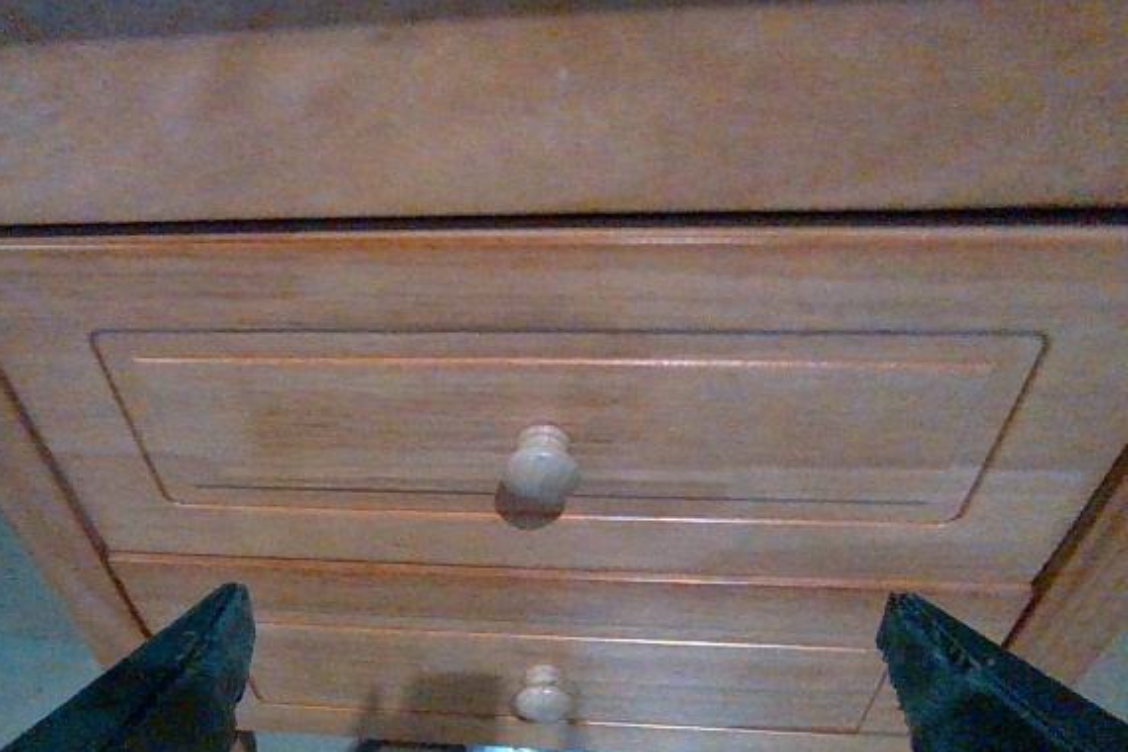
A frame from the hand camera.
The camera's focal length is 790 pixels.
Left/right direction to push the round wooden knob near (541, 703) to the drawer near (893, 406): right.
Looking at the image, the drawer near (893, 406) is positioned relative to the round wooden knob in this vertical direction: up.
